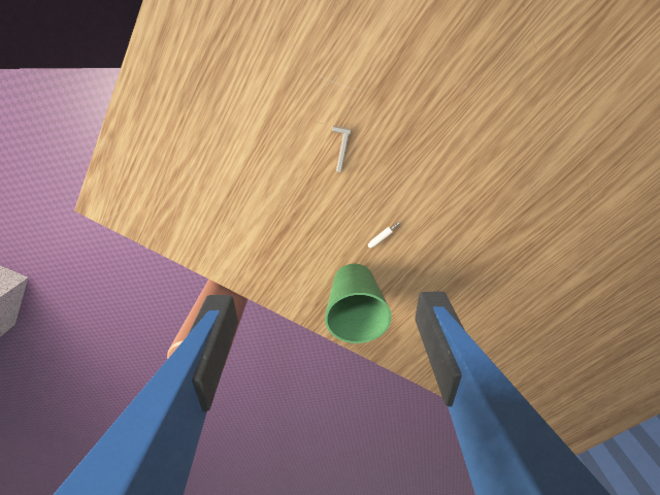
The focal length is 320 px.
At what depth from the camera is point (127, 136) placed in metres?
0.354

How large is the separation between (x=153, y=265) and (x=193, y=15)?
125.9cm

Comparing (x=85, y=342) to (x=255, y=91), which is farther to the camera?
(x=85, y=342)

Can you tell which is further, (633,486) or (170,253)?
(633,486)

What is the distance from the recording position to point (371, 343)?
0.513 metres

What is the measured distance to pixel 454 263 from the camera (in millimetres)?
438

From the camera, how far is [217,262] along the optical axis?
1.430 feet

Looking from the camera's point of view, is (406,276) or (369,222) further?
(406,276)

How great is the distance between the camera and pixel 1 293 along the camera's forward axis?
1.272m

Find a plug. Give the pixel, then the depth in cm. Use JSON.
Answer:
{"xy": [383, 235], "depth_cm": 40.6}

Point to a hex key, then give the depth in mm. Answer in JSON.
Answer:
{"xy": [343, 144], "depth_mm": 353}

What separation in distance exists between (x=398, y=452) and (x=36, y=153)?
7.948 ft

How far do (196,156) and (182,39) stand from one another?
11.2cm

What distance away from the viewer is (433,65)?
0.320m

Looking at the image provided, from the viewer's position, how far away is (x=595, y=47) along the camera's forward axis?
313 millimetres

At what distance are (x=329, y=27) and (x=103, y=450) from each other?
1.151 ft

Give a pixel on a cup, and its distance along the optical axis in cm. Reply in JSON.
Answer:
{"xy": [357, 309], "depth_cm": 43.9}

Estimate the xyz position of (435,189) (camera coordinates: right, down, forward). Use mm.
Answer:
(128, -70, 385)

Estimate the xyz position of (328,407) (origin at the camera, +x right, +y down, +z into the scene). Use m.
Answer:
(-0.009, 0.927, 1.839)

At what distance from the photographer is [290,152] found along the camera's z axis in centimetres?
36.3
